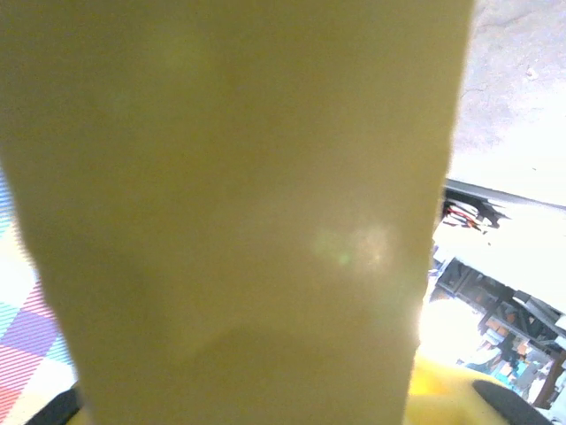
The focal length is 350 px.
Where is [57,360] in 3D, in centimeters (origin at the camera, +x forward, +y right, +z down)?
(63.1, -40.6, 27.0)

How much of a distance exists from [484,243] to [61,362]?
0.801 m

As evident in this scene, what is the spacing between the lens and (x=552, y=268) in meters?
0.492

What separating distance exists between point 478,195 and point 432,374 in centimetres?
40.0

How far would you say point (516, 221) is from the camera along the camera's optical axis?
1.313 feet

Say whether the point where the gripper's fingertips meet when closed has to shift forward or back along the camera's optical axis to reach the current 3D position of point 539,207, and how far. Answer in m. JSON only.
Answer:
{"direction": "forward", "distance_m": 0.235}

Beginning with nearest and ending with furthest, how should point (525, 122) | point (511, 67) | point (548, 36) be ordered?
1. point (548, 36)
2. point (511, 67)
3. point (525, 122)

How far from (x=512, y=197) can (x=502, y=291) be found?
140.4cm

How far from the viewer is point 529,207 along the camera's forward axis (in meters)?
0.342

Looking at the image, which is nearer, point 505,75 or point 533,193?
point 505,75

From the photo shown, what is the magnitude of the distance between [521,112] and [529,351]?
5.894 ft

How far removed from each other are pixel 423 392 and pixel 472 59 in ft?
0.655

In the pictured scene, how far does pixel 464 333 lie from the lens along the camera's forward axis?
162.7 centimetres

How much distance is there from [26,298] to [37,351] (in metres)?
0.098

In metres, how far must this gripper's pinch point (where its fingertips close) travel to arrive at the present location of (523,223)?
0.410

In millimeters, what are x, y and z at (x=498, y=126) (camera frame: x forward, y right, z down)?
(243, 155, -62)

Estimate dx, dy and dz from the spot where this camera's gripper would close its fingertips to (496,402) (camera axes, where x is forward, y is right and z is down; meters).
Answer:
(-0.036, 0.034, -0.004)

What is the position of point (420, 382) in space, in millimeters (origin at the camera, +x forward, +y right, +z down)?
(65, 27, 32)

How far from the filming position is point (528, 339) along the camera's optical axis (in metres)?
1.548

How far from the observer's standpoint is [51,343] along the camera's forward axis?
633 millimetres

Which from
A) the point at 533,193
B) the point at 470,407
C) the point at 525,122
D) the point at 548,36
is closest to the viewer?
the point at 470,407

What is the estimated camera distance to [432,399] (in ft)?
0.192

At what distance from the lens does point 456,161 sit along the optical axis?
0.349 metres

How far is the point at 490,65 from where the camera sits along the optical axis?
192 millimetres

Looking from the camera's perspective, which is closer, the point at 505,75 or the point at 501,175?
the point at 505,75

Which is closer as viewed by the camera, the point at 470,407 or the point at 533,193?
the point at 470,407
